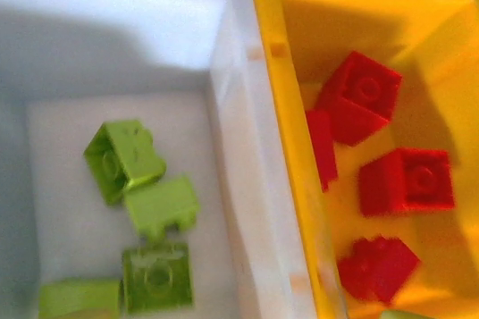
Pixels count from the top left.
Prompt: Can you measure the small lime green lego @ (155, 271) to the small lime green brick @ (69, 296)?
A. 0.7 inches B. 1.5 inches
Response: B

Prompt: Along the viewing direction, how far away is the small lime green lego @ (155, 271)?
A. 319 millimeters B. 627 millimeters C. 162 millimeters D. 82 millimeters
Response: C

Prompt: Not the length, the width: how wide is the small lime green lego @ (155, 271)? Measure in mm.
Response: 31 millimeters

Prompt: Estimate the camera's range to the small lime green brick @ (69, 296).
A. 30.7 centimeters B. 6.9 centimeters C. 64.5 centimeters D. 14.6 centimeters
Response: D

